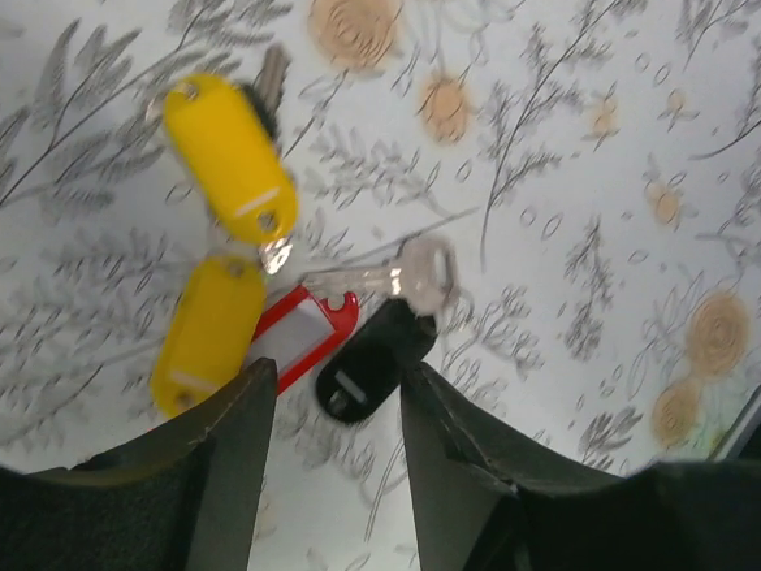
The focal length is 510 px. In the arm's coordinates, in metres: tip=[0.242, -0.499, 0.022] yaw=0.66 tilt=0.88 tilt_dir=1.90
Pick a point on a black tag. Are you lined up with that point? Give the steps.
Black tag: at (392, 342)
Spot straight below the gripper: (325, 368)
Gap right in the image ≈ 0.021 m
Gap up in the image ≈ 0.008 m
Image right, in the arm's axes = (cos(yaw), sin(yaw)) = (cos(0.66), sin(0.66)) = (0.790, 0.613)
Image up, in the arm's axes = (-sin(yaw), cos(yaw)) = (-0.613, 0.790)
Move = gap right · image right + gap up · image up = 0.021 · (0.790, 0.613) + 0.008 · (-0.613, 0.790) = (0.012, 0.019) m
Goal = tip + move = (0.242, -0.499) + (0.012, 0.019) = (0.254, -0.480) m
Length of the move = √(0.012² + 0.019²) = 0.022 m
Lined up (within 0.02 m)? 0.022 ≥ 0.02, so no
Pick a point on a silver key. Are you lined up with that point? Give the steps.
Silver key: at (420, 277)
Spot straight below the gripper: (325, 368)
Gap right in the image ≈ 0.033 m
Gap up in the image ≈ 0.028 m
Image right, in the arm's axes = (cos(yaw), sin(yaw)) = (cos(0.66), sin(0.66)) = (0.790, 0.613)
Image up, in the arm's axes = (-sin(yaw), cos(yaw)) = (-0.613, 0.790)
Move = gap right · image right + gap up · image up = 0.033 · (0.790, 0.613) + 0.028 · (-0.613, 0.790) = (0.009, 0.042) m
Goal = tip + move = (0.242, -0.499) + (0.009, 0.042) = (0.251, -0.457) m
Length of the move = √(0.009² + 0.042²) = 0.043 m
Lined up (within 0.02 m)? 0.043 ≥ 0.02, so no
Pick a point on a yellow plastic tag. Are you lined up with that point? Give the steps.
Yellow plastic tag: at (221, 303)
Spot straight below the gripper: (325, 368)
Gap right in the image ≈ -0.032 m
Gap up in the image ≈ 0.020 m
Image right, in the arm's axes = (cos(yaw), sin(yaw)) = (cos(0.66), sin(0.66)) = (0.790, 0.613)
Image up, in the arm's axes = (-sin(yaw), cos(yaw)) = (-0.613, 0.790)
Move = gap right · image right + gap up · image up = -0.032 · (0.790, 0.613) + 0.020 · (-0.613, 0.790) = (-0.038, -0.004) m
Goal = tip + move = (0.242, -0.499) + (-0.038, -0.004) = (0.204, -0.503) m
Length of the move = √((-0.038)² + (-0.004)²) = 0.038 m
Lined up (within 0.02 m)? 0.038 ≥ 0.02, so no
